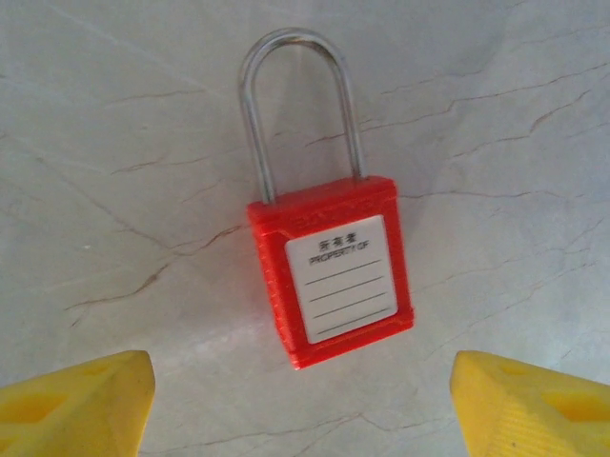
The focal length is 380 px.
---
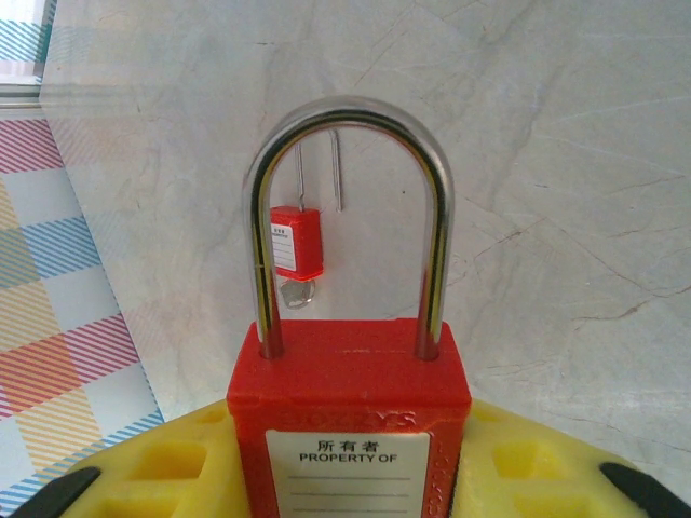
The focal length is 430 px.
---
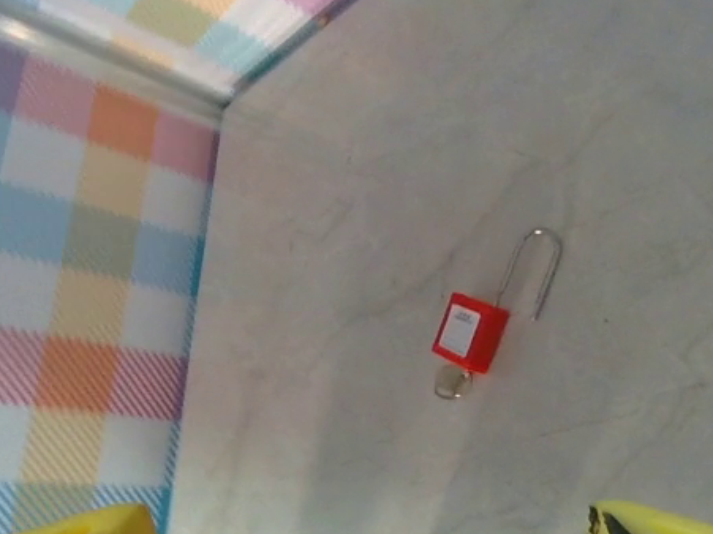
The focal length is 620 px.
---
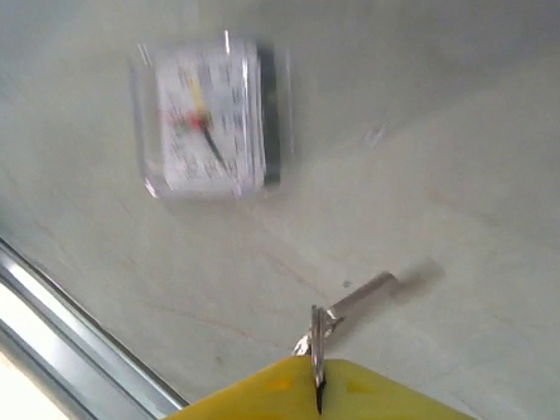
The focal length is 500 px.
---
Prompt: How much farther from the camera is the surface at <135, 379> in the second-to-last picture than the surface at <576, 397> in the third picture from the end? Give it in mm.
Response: 611 mm

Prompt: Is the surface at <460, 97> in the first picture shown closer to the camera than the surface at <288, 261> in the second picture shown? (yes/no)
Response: yes

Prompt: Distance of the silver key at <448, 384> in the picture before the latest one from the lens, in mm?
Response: ~431 mm

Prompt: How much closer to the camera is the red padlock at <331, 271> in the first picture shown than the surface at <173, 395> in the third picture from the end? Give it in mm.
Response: 489 mm

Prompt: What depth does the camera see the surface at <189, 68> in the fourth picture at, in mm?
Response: ~197 mm

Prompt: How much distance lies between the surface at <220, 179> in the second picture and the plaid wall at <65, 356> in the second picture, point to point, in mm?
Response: ~481 mm

